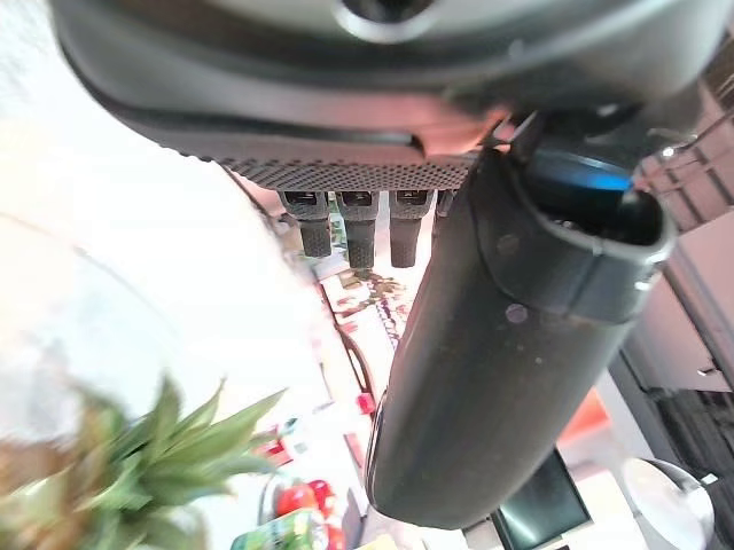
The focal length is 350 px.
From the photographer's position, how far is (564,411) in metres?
0.062

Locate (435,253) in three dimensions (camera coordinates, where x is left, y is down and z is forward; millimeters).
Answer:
(-10, -7, 64)

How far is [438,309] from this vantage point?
6.1cm

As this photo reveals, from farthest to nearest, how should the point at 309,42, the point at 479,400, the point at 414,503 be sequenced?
the point at 414,503
the point at 479,400
the point at 309,42

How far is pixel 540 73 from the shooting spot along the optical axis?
4.3cm

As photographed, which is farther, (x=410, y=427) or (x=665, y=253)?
(x=410, y=427)

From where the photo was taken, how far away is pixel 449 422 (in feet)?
0.221

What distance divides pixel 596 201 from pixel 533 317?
0.81 inches

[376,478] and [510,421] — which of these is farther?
[376,478]

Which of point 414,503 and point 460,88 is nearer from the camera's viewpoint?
point 460,88

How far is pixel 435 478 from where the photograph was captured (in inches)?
3.06

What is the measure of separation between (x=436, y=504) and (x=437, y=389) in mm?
38

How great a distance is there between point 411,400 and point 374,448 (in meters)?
0.026

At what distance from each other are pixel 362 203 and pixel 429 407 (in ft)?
0.306

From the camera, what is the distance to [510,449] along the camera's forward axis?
6.8cm

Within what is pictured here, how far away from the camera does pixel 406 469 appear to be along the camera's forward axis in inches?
3.14

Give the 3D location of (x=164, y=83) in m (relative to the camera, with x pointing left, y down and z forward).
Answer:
(0.028, -0.027, 0.045)

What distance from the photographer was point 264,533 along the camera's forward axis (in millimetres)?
410

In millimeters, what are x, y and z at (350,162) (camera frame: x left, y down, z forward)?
(6, -25, 67)

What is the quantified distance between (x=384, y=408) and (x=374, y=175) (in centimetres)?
5.6

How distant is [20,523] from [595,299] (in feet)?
0.729

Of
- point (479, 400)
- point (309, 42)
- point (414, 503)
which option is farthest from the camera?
point (414, 503)

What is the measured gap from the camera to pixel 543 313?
50 mm
